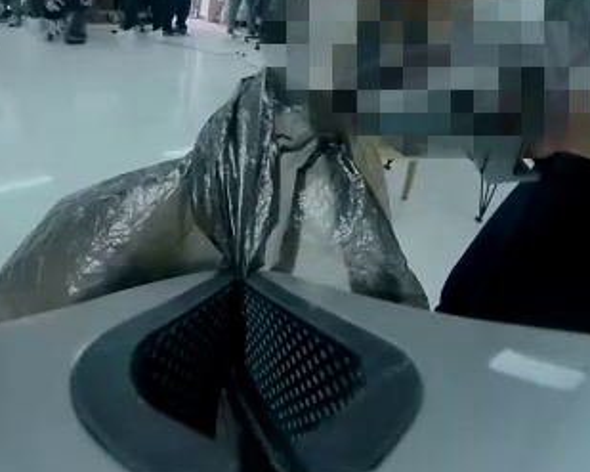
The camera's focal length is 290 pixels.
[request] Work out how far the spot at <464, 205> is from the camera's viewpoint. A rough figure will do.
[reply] 50 inches
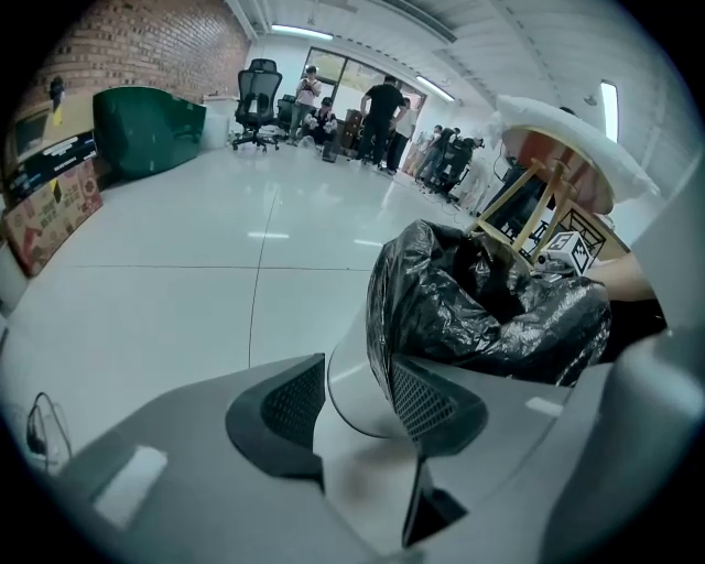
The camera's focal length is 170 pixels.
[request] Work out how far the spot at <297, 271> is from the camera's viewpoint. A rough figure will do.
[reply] 19 inches
